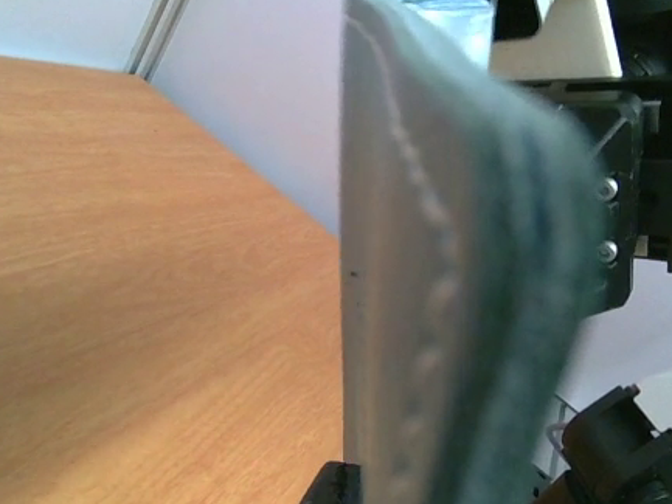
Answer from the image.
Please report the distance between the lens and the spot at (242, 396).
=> 18.0 inches.
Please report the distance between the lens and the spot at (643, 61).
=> 9.1 inches.
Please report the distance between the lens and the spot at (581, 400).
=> 30.0 inches.
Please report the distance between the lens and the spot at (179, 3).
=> 34.9 inches.
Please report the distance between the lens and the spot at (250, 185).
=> 31.3 inches.
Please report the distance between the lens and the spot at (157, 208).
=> 24.2 inches.
